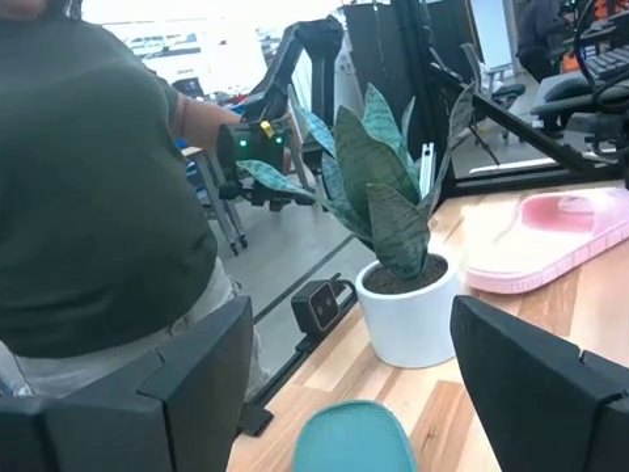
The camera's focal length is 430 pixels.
The vector from the point at <49, 251> to the green shirt at <49, 197> has a length of 0.06 m.
The point at <89, 117> lies at roughly 0.47 m from the camera.
The direct distance between the point at <89, 117> and the point at <26, 230> works out to 0.14 m.
From the lens, the green shirt at <49, 197> is about 0.45 m away.
Judging by eye, the point at <49, 251> is 0.46 m from the camera.
The camera is separated from the point at <455, 213> by 0.72 m.
The distance of the point at <117, 201> from the point at <106, 223> is about 0.03 m.
